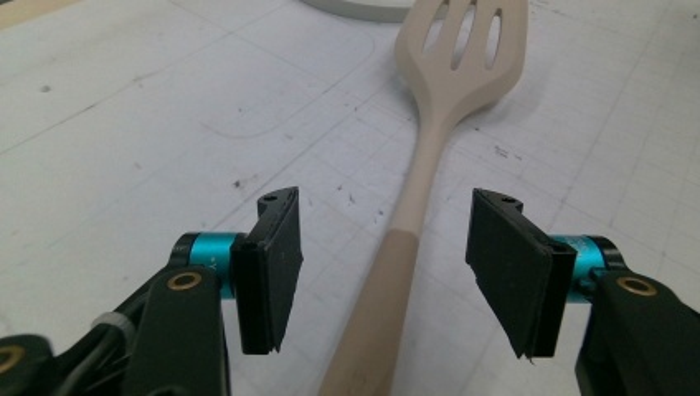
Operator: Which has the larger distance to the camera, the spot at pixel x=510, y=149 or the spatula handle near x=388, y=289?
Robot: the spot at pixel x=510, y=149
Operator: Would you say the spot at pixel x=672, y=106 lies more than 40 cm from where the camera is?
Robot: no
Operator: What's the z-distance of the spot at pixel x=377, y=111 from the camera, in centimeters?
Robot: 22.3 cm
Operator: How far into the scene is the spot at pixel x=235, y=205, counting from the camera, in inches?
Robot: 7.1 in
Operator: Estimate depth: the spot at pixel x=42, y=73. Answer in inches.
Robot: 9.4 in
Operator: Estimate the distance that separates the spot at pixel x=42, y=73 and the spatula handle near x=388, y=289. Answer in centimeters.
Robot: 26.8 cm
